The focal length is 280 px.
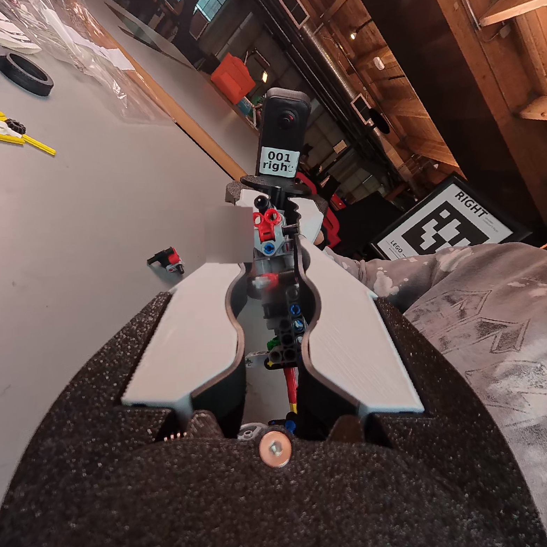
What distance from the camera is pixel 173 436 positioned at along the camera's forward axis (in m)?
0.063

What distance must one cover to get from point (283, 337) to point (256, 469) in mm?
97

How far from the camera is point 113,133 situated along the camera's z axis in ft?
1.178

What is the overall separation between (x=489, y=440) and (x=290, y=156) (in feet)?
0.927

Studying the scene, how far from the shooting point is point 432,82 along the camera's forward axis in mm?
3713

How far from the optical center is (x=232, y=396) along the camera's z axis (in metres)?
0.074

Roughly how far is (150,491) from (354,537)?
3.3 cm

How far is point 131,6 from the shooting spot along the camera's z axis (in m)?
3.238

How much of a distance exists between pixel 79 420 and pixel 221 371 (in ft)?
0.100

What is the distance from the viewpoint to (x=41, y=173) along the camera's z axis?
22.4 cm

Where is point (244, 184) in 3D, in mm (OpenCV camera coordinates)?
(-28, -86, 270)

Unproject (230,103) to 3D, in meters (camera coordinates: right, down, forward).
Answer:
(-0.396, -1.574, 2.579)

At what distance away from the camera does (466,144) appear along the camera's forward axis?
401.2 cm

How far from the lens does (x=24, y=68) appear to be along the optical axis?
289 millimetres

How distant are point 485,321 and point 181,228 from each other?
0.353 metres

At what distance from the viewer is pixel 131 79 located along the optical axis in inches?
20.96

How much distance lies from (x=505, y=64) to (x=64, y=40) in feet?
15.484

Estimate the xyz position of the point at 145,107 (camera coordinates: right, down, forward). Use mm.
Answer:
(-226, -293, 493)
